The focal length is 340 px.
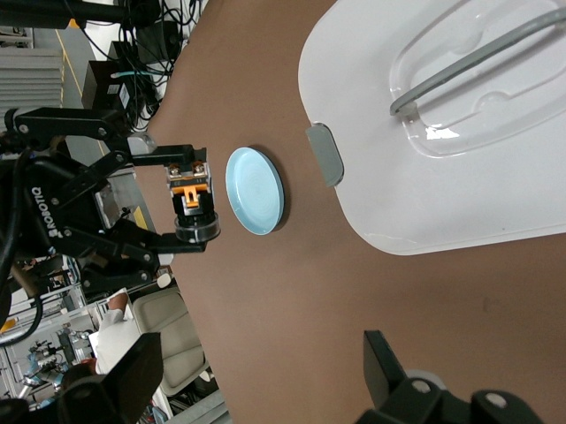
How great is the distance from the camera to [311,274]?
667 millimetres

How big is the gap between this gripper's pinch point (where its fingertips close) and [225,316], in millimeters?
899

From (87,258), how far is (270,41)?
0.468 meters

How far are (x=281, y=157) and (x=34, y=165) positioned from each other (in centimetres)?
43.2

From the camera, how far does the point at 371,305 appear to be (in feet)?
1.868

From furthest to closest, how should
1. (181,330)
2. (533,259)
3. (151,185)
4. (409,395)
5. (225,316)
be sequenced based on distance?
(181,330)
(151,185)
(225,316)
(533,259)
(409,395)

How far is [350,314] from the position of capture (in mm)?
614

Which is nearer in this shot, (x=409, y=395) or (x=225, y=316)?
(x=409, y=395)

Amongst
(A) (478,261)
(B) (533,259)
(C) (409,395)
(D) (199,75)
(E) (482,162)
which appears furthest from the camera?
(D) (199,75)

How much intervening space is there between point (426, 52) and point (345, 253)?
378 mm

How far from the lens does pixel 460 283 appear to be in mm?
444

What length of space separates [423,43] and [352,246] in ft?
1.182

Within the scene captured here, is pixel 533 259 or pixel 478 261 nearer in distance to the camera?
pixel 533 259

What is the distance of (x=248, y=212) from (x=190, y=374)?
3.717ft

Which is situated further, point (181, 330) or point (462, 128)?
point (181, 330)

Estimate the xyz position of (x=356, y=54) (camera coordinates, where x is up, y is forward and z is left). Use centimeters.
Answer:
(13.8, 29.6, -6.2)

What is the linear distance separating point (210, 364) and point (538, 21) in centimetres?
128.0

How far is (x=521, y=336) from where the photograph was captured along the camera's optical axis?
15.88 inches

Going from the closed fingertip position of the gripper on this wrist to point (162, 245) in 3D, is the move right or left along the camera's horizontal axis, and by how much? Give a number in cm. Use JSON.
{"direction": "left", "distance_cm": 9.7}

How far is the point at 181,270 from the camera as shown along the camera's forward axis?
118.6cm

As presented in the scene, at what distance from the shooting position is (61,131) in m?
0.253

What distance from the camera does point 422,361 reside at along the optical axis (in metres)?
0.522

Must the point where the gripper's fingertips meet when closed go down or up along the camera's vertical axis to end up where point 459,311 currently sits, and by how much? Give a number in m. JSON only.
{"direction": "down", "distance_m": 0.072}

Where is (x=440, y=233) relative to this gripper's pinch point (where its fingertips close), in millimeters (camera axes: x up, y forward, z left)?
(43, 121, -141)

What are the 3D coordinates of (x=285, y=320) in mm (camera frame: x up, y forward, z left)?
(-243, 779, 0)

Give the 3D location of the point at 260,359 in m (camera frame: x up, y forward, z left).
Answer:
(-0.395, 0.923, 0.067)

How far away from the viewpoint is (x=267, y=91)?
62.4 centimetres
